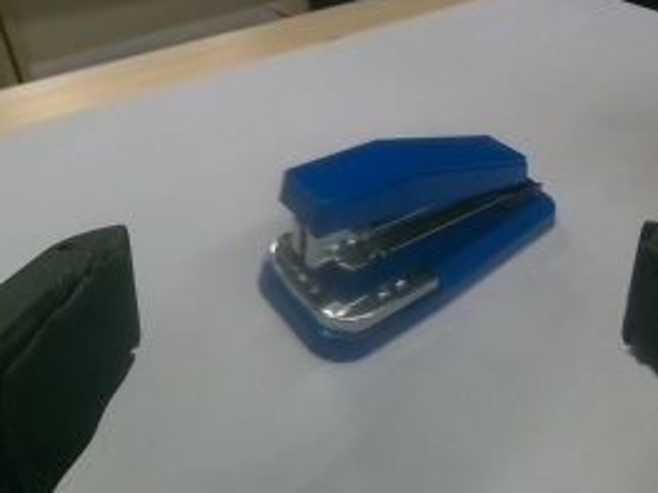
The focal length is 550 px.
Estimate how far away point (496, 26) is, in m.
0.438
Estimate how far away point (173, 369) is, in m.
0.185
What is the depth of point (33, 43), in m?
1.279
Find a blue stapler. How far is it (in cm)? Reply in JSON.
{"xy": [416, 208], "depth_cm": 19.4}
